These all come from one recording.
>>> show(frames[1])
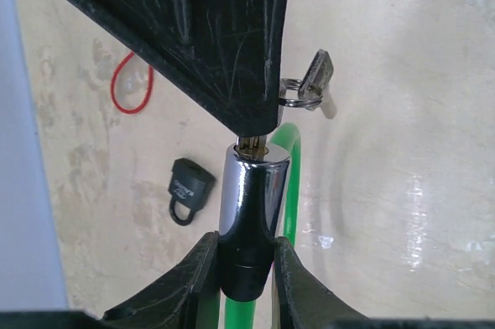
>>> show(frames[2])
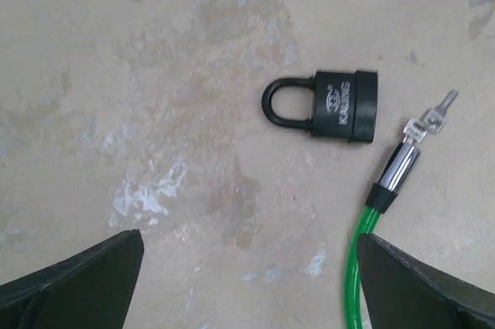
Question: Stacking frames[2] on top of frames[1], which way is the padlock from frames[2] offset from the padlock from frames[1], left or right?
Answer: right

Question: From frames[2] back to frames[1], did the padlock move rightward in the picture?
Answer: no

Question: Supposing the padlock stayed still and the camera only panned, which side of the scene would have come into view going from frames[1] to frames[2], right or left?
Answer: left

